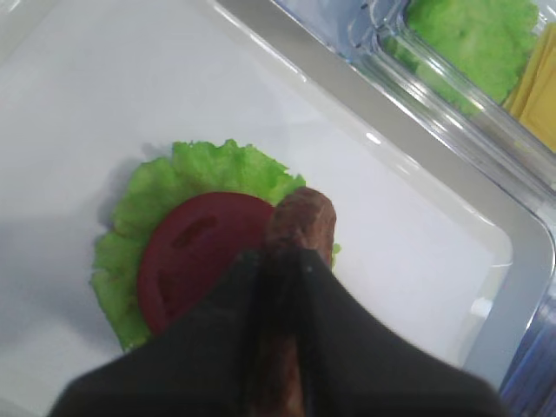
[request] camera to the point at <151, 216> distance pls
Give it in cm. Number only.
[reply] 19.9
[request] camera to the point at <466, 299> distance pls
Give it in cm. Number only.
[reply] 27.7
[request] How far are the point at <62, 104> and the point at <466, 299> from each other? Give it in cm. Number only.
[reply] 26.3
